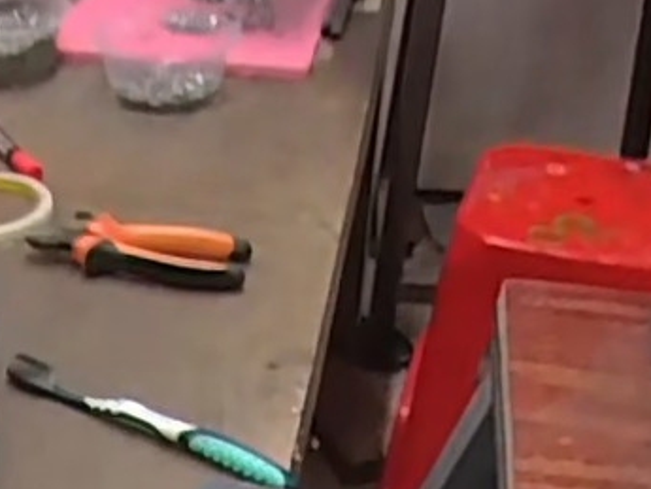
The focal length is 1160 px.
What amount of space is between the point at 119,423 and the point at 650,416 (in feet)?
1.068

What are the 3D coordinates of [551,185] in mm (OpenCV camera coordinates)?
(274, -73, 1507)

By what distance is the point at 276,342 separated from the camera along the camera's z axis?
721 mm

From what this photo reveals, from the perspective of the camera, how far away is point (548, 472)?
695 millimetres

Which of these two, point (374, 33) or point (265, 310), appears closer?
point (265, 310)

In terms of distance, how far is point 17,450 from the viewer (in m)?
0.622

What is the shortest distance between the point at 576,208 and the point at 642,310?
0.637m

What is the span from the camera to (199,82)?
105.6 centimetres

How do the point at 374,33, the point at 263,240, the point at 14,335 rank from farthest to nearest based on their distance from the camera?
the point at 374,33 → the point at 263,240 → the point at 14,335

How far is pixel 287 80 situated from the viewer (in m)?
1.099

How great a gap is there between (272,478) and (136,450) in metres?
0.077

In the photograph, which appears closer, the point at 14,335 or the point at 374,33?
the point at 14,335

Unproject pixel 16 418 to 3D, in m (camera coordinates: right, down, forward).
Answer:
(-0.175, 0.099, 0.643)

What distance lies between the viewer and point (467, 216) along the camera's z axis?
149.1 cm

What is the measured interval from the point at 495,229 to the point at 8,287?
812 millimetres

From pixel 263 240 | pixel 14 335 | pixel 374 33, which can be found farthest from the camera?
pixel 374 33

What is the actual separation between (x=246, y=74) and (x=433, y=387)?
610mm

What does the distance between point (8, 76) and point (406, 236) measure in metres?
1.226

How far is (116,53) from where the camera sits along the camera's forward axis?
1098 mm

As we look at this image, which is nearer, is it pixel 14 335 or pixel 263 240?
pixel 14 335

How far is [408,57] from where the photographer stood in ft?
5.541

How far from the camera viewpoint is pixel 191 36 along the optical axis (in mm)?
1134

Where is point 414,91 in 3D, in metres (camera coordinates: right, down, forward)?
(0.128, -0.228, 1.771)
